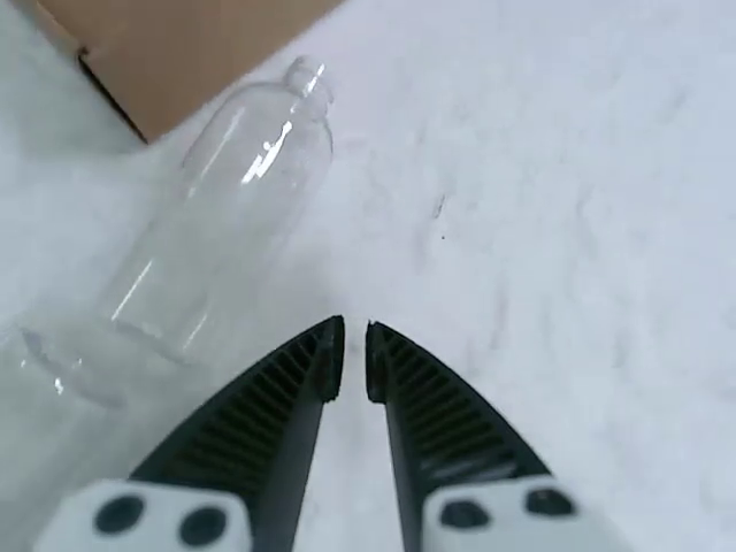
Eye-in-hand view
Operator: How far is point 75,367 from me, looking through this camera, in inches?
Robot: 7.0 inches.
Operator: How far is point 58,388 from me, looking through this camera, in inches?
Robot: 6.9 inches.
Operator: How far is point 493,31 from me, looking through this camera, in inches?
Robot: 8.8 inches.
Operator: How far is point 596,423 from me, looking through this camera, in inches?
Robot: 6.8 inches.
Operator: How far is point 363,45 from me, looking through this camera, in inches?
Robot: 8.7 inches.
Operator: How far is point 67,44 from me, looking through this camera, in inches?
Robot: 6.3 inches.
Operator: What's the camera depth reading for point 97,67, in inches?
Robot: 6.3 inches.
